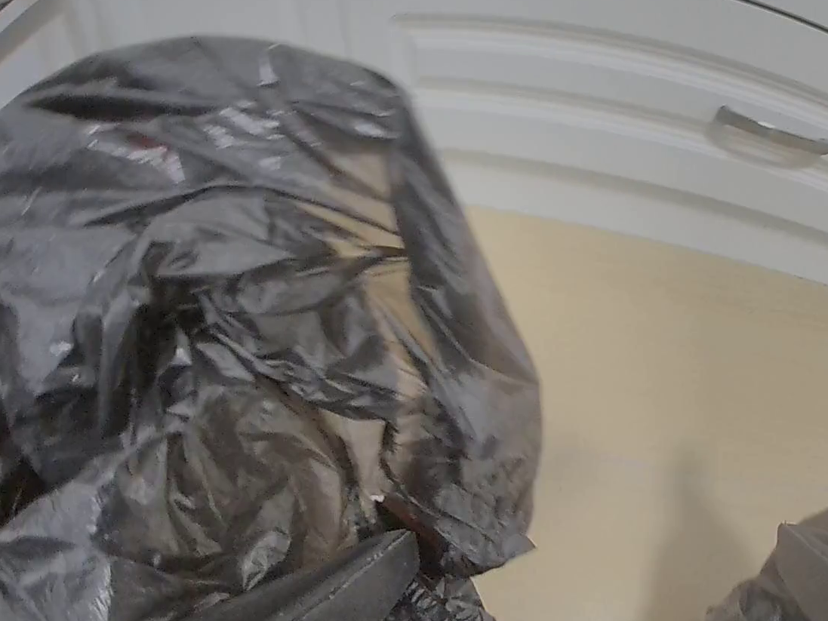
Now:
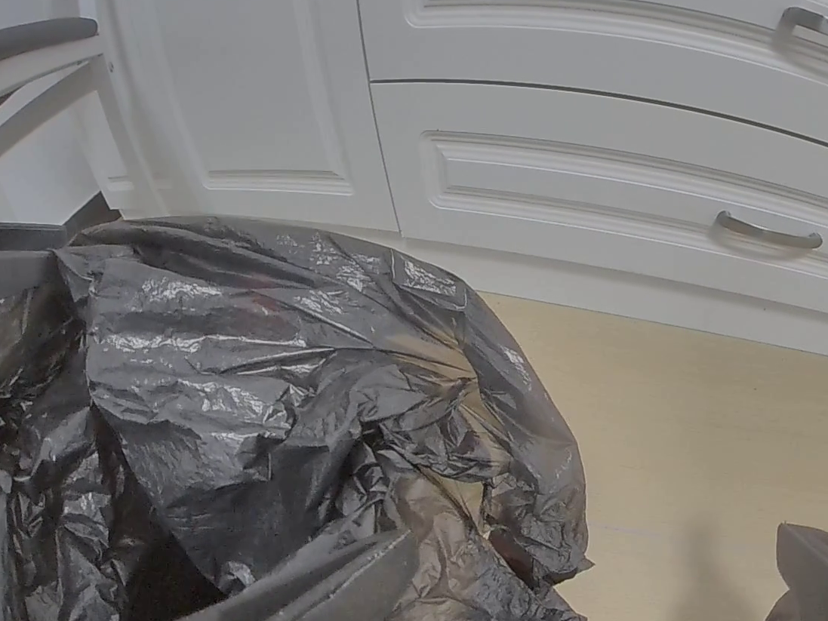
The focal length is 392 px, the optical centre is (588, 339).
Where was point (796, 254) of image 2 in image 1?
[803, 162]
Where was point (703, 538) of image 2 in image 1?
[693, 469]
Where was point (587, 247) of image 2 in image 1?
[572, 145]
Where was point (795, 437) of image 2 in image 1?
[794, 366]
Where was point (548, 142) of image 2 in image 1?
[531, 21]
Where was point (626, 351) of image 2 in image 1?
[613, 265]
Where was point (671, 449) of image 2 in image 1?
[659, 370]
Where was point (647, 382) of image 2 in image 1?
[635, 298]
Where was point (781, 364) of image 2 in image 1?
[780, 290]
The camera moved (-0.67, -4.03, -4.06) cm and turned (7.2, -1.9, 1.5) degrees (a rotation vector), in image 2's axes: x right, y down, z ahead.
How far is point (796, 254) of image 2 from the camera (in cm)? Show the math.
In image 1: (803, 162)
Lens distortion: too large to triangulate
Estimated depth ≈ 37.1 cm
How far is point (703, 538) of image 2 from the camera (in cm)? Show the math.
In image 1: (693, 469)
Lens distortion: too large to triangulate
Estimated depth ≈ 32.2 cm
